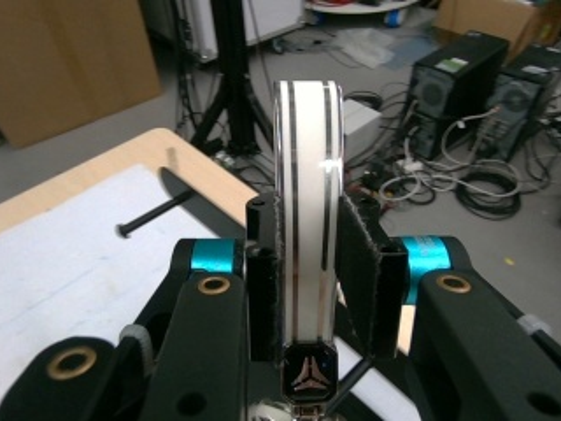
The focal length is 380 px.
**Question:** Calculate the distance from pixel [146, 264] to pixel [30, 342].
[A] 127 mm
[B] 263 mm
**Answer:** A

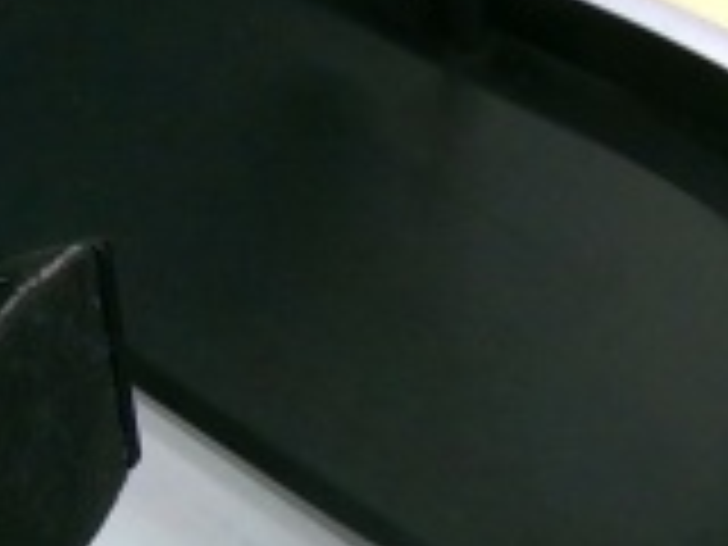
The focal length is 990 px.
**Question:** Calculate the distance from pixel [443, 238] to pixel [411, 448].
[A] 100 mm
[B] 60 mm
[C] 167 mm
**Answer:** B

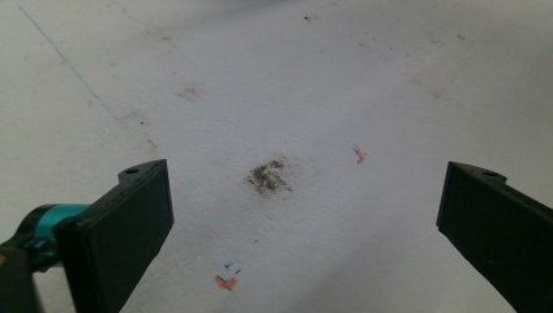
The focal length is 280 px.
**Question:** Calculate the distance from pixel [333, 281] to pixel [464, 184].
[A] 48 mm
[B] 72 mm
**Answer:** B

